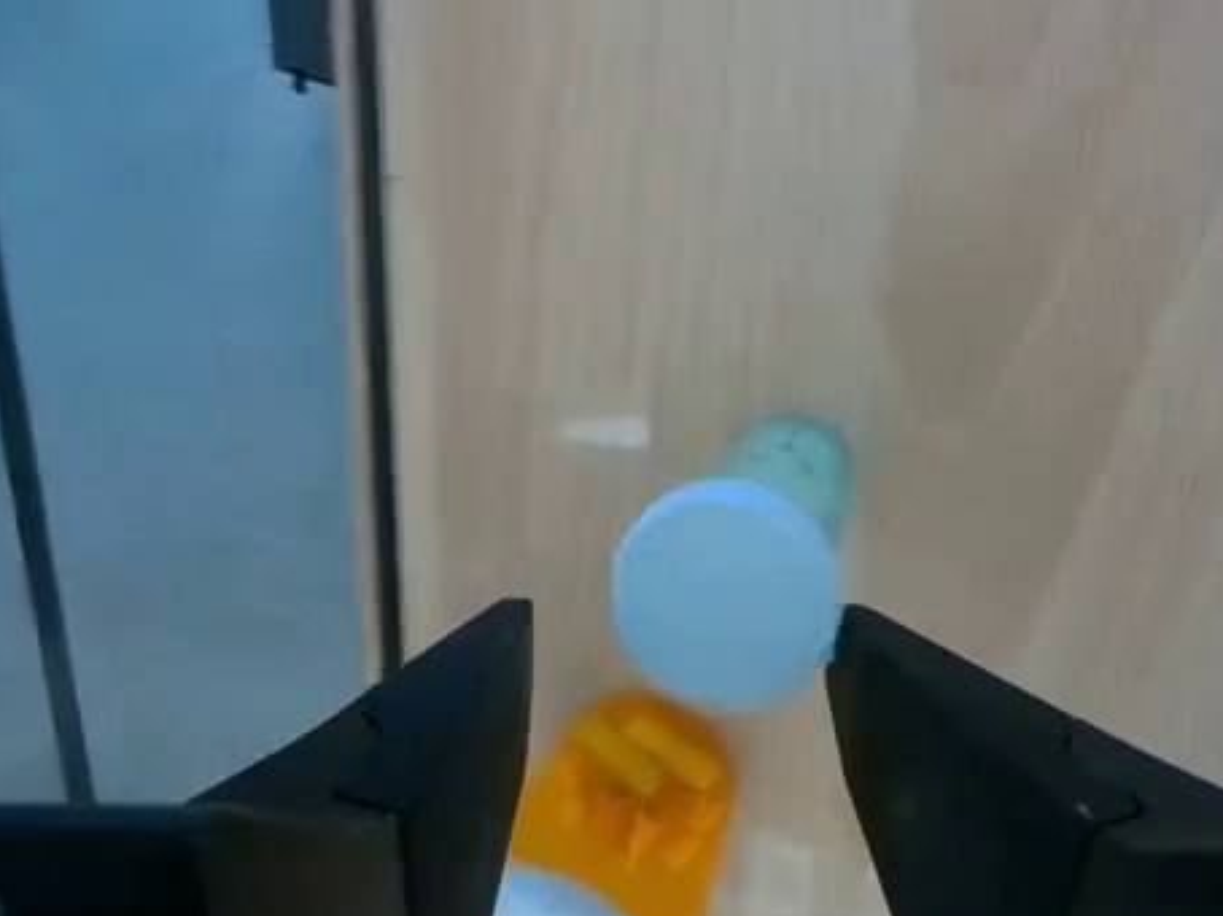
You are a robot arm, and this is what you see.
The camera sees the white cap at (725,577) at a depth of ten centimetres.
